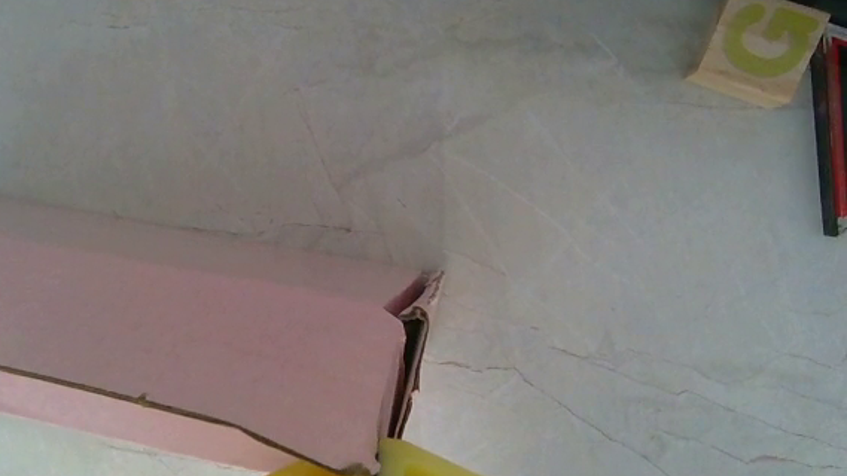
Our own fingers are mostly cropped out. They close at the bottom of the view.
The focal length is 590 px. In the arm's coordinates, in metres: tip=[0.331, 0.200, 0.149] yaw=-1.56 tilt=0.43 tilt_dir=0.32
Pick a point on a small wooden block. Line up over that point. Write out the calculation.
Small wooden block: pixel (765, 36)
Spot straight below the gripper: (419, 327)
Gap right in the image ≈ 0.113 m
Gap up in the image ≈ 0.099 m
Image right, in the arm's axes = (cos(yaw), sin(yaw)) = (cos(-1.56), sin(-1.56)) = (0.011, -1.000)
Image up, in the arm's axes = (-sin(yaw), cos(yaw)) = (1.000, 0.011)
Move = gap right * image right + gap up * image up = 0.113 * (0.011, -1.000) + 0.099 * (1.000, 0.011) = (0.100, -0.112) m
Goal = tip + move = (0.331, 0.200) + (0.100, -0.112) = (0.431, 0.088) m
Length of the move = sqrt(0.100^2 + (-0.112)^2) = 0.150 m
Lined up before the move (within 0.02 m)? 0.150 >= 0.02, so no
